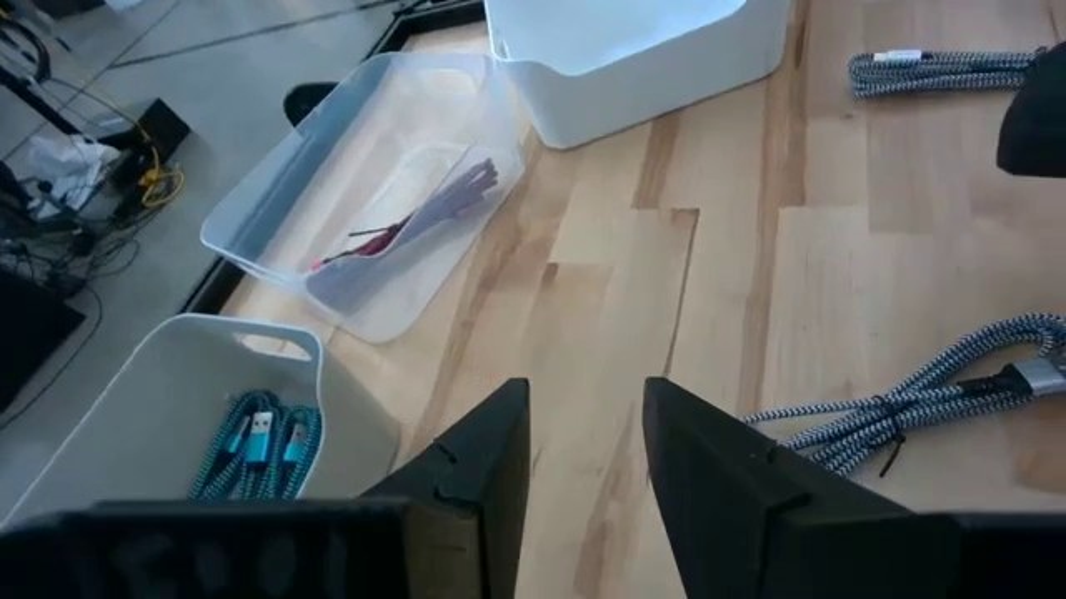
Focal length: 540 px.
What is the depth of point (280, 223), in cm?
47.2
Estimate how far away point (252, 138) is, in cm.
263.9
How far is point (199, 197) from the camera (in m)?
2.469
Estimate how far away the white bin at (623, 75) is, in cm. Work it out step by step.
Real size ≈ 17.5 cm
Edge pixels: (508, 74), (767, 74)
Size in the image = 767 - 508 = 259 px
Distance from the camera = focal length * real size / size in the image = 540 * 17.5 / 259 = 36.5 cm
